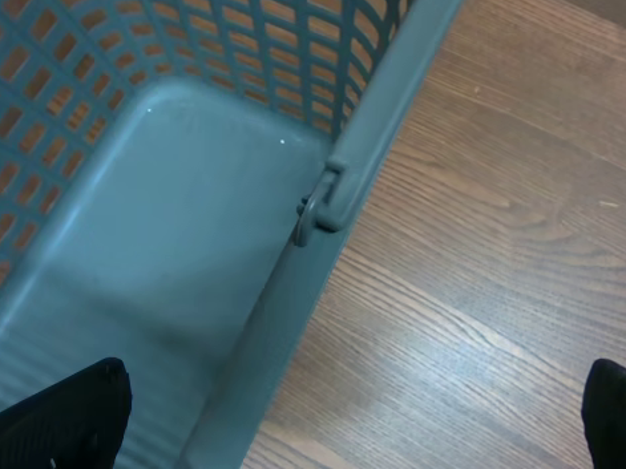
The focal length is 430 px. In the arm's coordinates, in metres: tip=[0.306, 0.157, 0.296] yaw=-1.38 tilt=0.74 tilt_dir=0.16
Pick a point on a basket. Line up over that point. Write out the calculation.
Basket: pixel (144, 114)
Spot straight below the gripper: (341, 362)
Offset right in the picture ≈ -0.195 m
Offset up in the picture ≈ 0.229 m
Picture right, in the arm's axes = (cos(yaw), sin(yaw)) = (cos(-1.38), sin(-1.38)) = (0.190, -0.982)
Picture up, in the arm's axes = (-sin(yaw), cos(yaw)) = (0.982, 0.190)
Move = offset right · picture right + offset up · picture up = -0.195 · (0.190, -0.982) + 0.229 · (0.982, 0.190) = (0.188, 0.235) m
Target = tip + move = (0.306, 0.157) + (0.188, 0.235) = (0.494, 0.392) m
Distance to move = √(0.188² + 0.235²) = 0.301 m
Lined up before moving (within 0.02 m)? 0.301 ≥ 0.02, so no
